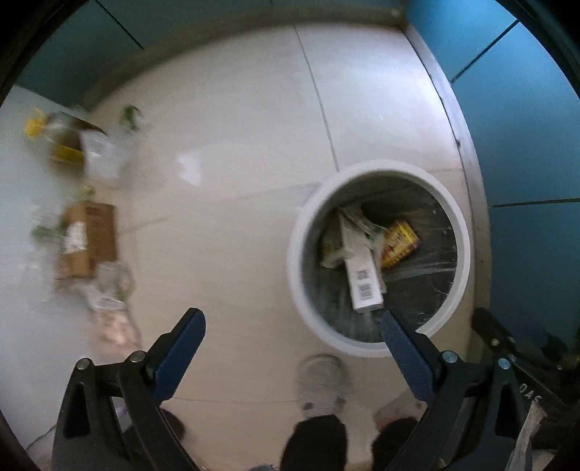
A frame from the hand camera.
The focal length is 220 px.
1. Can you tell if the round white trash bin at [295, 261] is closer to the camera than the spot at pixel [341, 197]? (Y/N)
Y.
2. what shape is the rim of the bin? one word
Round
3. Report the depth value at the spot at pixel [303, 325].
Around 521 millimeters.
4. Say how far the spot at pixel [220, 174] is from the round white trash bin at [295, 261].
356 millimeters or so.
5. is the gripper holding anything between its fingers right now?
No, it's empty
6. Does the spot at pixel [127, 351] fall at a range of less than 300 millimeters from the camera? (Y/N)
N.
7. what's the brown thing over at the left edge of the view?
A cardboard box
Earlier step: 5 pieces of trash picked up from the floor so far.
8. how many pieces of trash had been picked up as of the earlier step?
5 pieces
